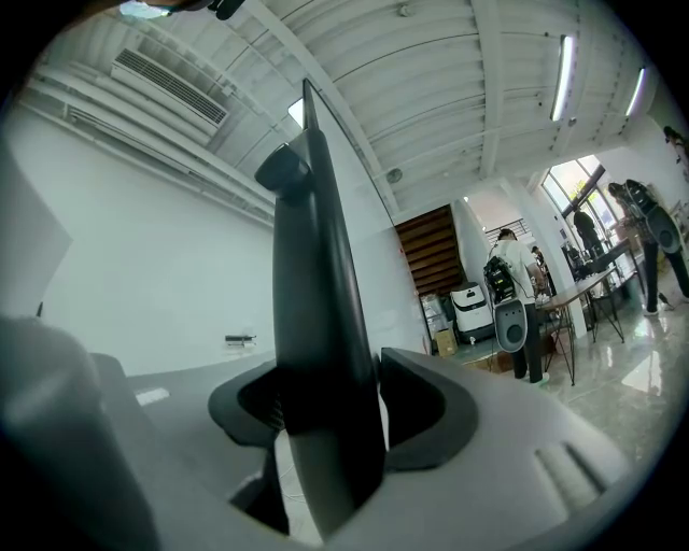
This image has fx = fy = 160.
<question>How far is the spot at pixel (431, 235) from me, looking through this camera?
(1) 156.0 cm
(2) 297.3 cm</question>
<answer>2</answer>
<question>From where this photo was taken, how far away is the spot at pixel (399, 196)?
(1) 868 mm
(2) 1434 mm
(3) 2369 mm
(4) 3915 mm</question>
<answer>3</answer>
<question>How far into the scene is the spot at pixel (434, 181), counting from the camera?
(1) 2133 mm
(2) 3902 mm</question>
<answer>1</answer>
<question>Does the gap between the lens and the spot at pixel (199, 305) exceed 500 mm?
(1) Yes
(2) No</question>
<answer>1</answer>
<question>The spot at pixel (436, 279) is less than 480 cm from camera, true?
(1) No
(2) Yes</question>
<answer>2</answer>
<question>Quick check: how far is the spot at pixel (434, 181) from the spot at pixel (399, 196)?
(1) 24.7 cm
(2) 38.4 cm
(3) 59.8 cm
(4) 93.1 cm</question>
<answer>3</answer>
